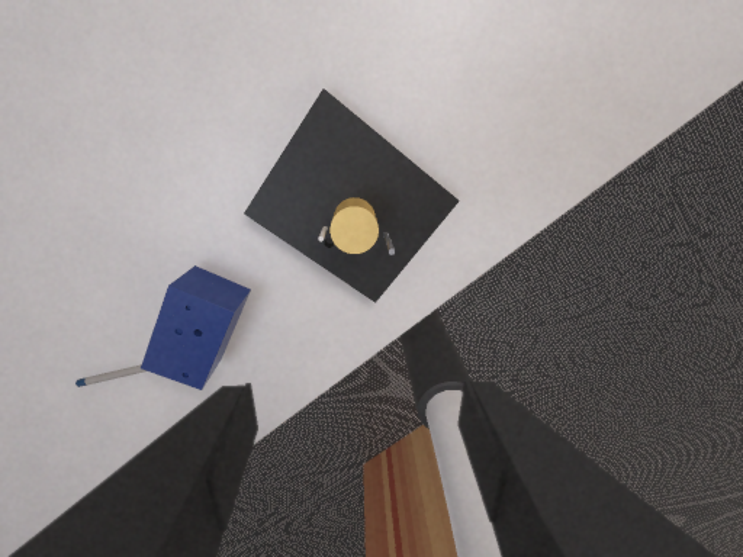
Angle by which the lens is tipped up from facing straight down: 21°
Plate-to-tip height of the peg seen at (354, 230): 0.06m
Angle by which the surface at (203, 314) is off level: 0°
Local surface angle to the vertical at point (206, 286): 0°
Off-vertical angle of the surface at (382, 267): 90°
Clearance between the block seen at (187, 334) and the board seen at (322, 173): 0.08m
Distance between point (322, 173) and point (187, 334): 0.23m
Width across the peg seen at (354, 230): 0.05m
